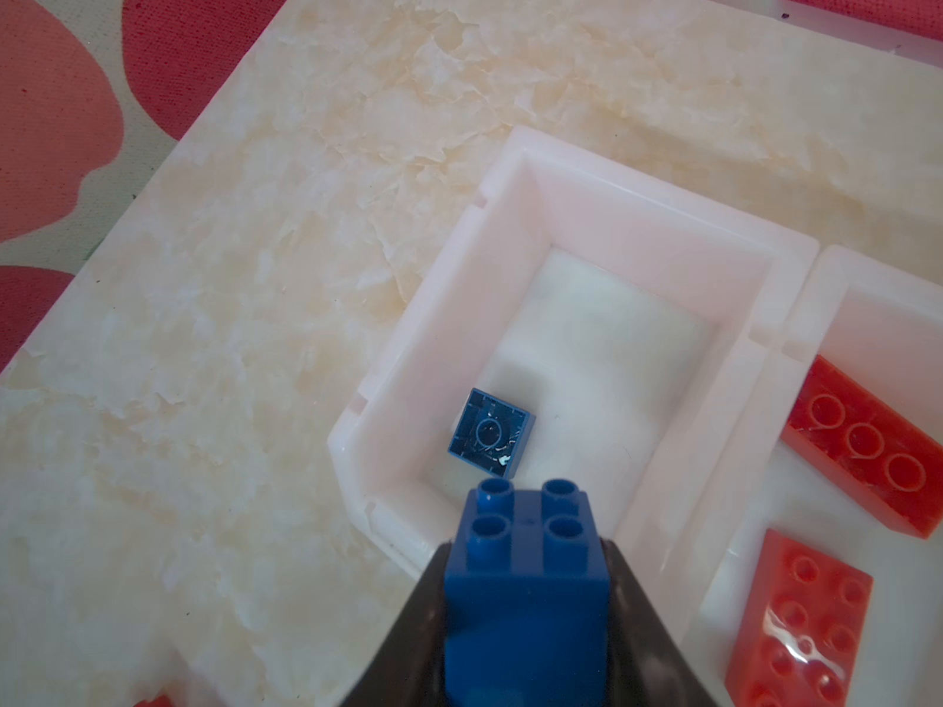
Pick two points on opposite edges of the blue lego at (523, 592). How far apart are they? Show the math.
Real size ≈ 3.1 cm
Opposite edges: (444, 592), (609, 592)
Size in pixels = 609 − 444 = 165 px
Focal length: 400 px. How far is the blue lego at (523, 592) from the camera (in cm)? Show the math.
Distance from the camera = focal length × real size / size in pixels = 400 × 3.1 / 165 = 7.5 cm
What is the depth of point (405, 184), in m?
0.271
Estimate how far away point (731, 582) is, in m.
0.177
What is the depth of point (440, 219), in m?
0.258
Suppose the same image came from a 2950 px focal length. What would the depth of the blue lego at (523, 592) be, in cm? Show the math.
Distance from the camera = focal length × real size / size in pixels = 2950 × 3.1 / 165 = 55.4 cm
